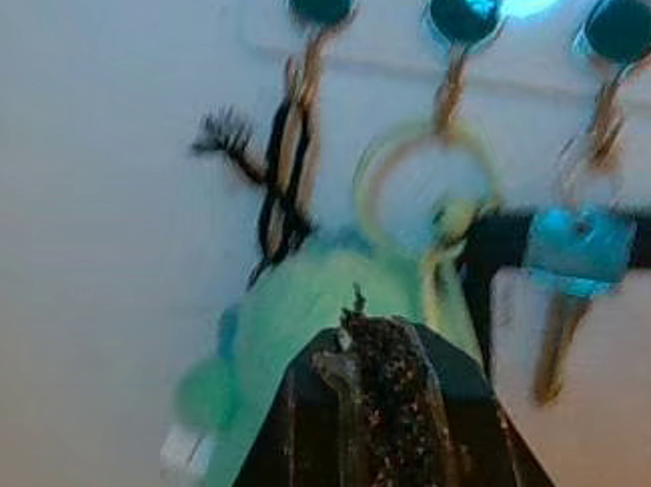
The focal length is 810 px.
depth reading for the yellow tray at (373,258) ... Not in this picture.
